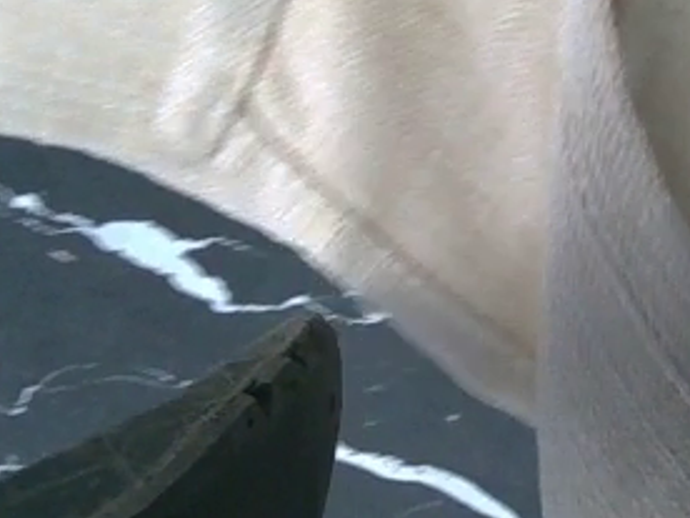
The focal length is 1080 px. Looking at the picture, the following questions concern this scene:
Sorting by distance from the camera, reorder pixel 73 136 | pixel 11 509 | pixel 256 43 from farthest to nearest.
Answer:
pixel 73 136 → pixel 256 43 → pixel 11 509

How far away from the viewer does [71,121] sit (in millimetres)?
167

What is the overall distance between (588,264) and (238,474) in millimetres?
53

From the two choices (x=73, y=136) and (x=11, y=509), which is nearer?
(x=11, y=509)

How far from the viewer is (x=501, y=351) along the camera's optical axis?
16.1cm

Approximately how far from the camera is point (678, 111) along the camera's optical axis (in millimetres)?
131

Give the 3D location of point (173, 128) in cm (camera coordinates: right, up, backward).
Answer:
(-2.3, 1.8, -15.9)

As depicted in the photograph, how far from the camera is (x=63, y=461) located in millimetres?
101

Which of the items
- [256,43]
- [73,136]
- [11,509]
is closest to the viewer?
[11,509]

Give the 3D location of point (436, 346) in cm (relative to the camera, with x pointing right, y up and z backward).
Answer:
(1.4, -1.3, -16.7)

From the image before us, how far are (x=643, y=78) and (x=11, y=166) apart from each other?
12.7 cm

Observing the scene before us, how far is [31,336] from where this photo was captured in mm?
240

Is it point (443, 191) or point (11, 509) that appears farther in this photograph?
point (443, 191)

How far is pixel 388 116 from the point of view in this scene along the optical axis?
0.145 metres

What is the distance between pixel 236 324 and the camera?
0.214m

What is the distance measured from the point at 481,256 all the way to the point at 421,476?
82 mm

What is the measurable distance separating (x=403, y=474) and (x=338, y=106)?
0.328 feet

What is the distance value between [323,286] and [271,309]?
0.014m

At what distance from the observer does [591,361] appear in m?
0.139

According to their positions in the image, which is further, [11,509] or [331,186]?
[331,186]

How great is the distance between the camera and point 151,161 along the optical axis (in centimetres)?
16.7

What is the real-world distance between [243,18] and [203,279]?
76 mm

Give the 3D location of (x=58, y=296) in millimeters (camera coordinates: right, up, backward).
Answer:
(-55, -7, -229)
